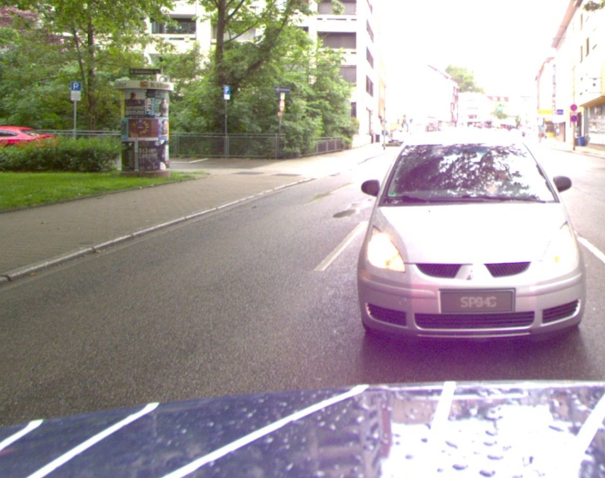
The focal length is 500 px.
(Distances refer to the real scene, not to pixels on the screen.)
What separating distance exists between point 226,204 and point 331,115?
72.7 feet

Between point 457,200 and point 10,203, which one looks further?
point 10,203

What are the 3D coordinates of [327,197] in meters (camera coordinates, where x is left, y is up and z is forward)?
(-0.69, 1.03, 12.92)

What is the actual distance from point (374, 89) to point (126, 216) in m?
53.5

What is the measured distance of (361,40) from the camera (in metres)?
43.9

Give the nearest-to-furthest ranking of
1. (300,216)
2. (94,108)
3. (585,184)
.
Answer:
(300,216) < (585,184) < (94,108)

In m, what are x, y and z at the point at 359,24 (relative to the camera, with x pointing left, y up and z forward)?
(-4.95, 19.51, 43.65)

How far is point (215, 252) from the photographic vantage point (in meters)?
7.96

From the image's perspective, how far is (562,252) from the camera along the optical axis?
336 centimetres

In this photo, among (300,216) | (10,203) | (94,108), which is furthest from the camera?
(94,108)

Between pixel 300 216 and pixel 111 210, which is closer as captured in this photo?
pixel 300 216

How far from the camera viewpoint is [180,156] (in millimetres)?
26107

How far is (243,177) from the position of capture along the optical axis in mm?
18273

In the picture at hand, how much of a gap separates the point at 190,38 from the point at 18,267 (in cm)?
3761

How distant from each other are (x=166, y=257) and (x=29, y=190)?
262 inches

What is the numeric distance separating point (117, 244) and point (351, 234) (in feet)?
11.1

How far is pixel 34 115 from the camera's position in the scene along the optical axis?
93.5ft

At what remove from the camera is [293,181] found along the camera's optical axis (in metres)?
16.8

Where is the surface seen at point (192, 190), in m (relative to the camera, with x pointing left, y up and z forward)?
(2.73, 1.40, 14.75)

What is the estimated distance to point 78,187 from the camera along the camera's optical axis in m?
14.2

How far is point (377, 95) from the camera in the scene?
60722mm

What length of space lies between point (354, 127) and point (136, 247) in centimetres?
3242

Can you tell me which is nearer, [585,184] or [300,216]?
[300,216]
